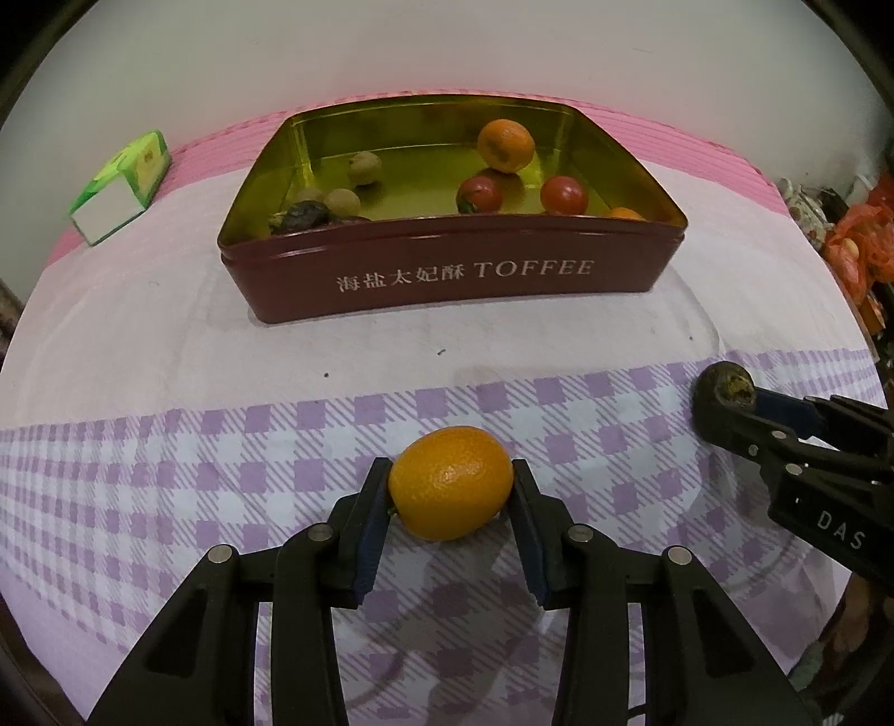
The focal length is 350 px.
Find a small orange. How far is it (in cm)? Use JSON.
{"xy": [451, 482], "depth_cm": 9.7}
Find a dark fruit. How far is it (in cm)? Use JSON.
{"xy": [726, 383], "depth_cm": 12.7}
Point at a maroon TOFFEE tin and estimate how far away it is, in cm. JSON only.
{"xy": [447, 273], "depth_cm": 14.8}
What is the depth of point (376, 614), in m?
0.10
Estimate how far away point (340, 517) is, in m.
0.09
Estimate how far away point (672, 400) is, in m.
0.15
